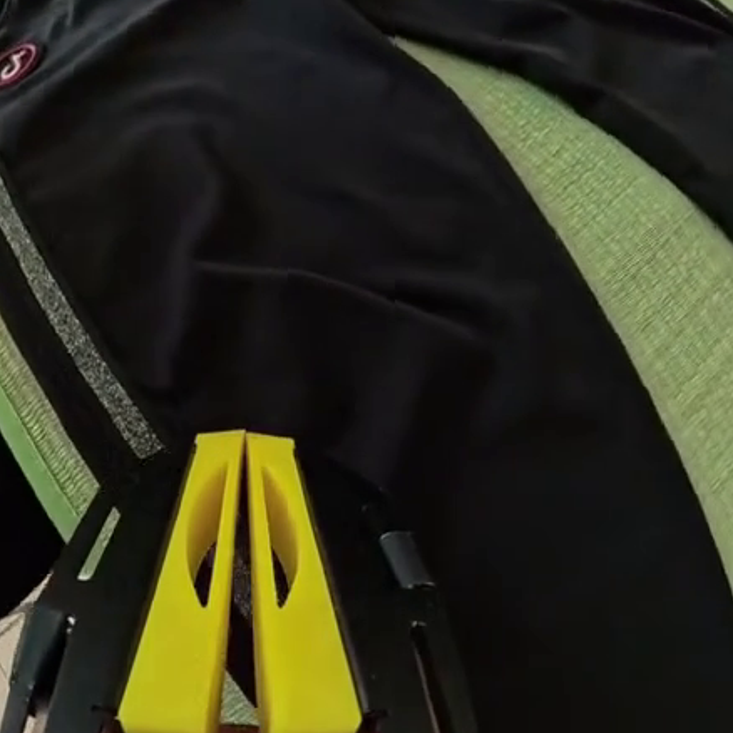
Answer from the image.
Please tell me whether pixel (129, 151) or pixel (169, 697) is farther from the camera.
A. pixel (129, 151)
B. pixel (169, 697)
A

Estimate the camera's range to pixel (215, 153).
A. 4.2 centimeters
B. 8.0 centimeters
C. 15.3 centimeters
D. 2.2 centimeters
C

From this vantage point, how far off is pixel (352, 181)?
A. 7.1 centimeters
B. 33.8 centimeters
C. 15.5 centimeters
C

From the viewpoint of this shot, is pixel (265, 255) under 6.8 centimeters away?
A. No
B. Yes
A

What is the distance between the camera and pixel (283, 332)?
A. 26.1 centimeters
B. 13.8 centimeters
B

Tell me how far into the scene pixel (173, 345) sits, measured from the camera.
A. 8.9 centimeters
B. 20.2 centimeters
C. 5.9 centimeters
D. 13.4 centimeters
D

Distance, pixel (169, 697) to pixel (215, 153)?
A. 8.4 centimeters
B. 31.4 centimeters
C. 16.2 centimeters
D. 4.3 centimeters
C

Checking: how far is pixel (173, 345) from pixel (352, 181)?
A. 8.0 centimeters
B. 11.4 centimeters
C. 16.1 centimeters
D. 22.9 centimeters
A

